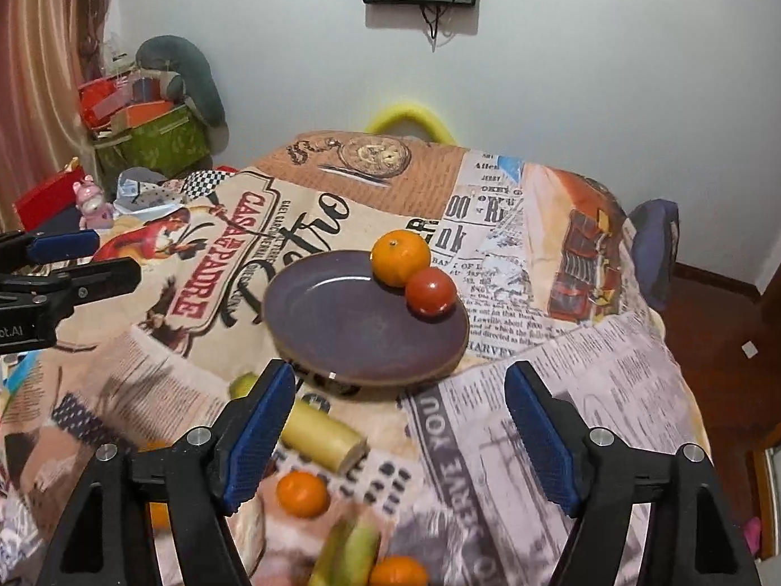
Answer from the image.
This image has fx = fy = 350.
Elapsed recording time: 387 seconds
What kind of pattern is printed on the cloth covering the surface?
A newspaper-style print with lettering and pictures
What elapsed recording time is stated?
387 seconds
I need the width of the red tomato at pixel (x=431, y=291). Measure in centimeters.
5
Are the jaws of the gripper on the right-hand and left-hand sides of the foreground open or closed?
Open
Is it the object at pixel (x=321, y=434) or the dark purple plate at pixel (x=341, y=324) that's closer to the camera?
object at pixel (x=321, y=434)
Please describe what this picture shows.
Robot gripper arms extend over a cloth-covered surface on which a dark plate holds an orange fruit and a red tomato, with further produce lying in the foreground.
